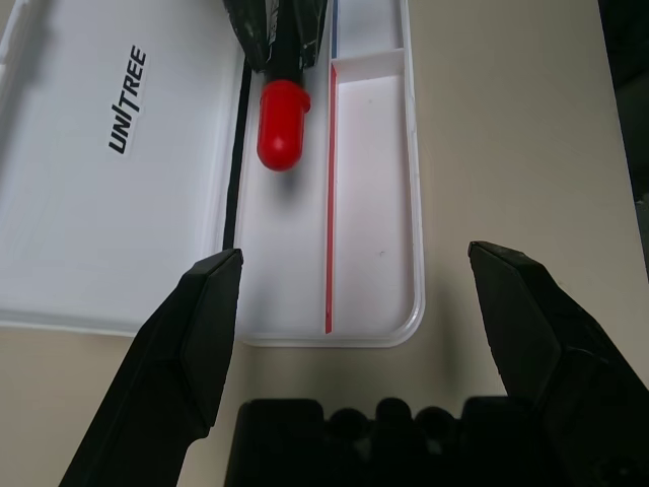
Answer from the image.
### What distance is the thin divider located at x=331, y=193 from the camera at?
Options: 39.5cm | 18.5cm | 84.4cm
18.5cm

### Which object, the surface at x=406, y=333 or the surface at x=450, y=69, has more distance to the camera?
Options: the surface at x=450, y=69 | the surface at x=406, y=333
the surface at x=450, y=69

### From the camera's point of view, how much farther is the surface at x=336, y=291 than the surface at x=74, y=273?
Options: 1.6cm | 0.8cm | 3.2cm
3.2cm

